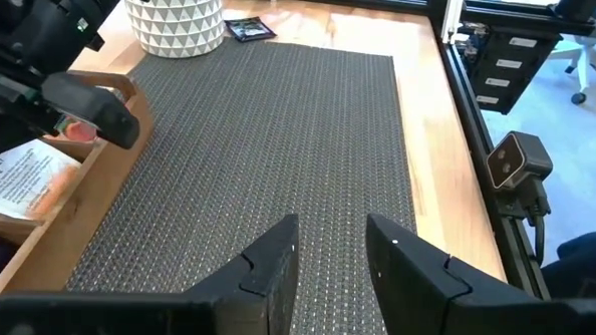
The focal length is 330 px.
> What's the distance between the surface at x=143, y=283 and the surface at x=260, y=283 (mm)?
around 228 mm
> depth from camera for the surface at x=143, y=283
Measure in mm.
around 248 mm
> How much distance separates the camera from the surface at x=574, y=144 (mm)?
around 1974 mm
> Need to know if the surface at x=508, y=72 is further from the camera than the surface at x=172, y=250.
yes
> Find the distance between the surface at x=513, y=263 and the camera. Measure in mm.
around 285 mm
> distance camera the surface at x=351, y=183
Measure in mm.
around 338 mm
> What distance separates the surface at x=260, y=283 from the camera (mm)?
around 61 mm
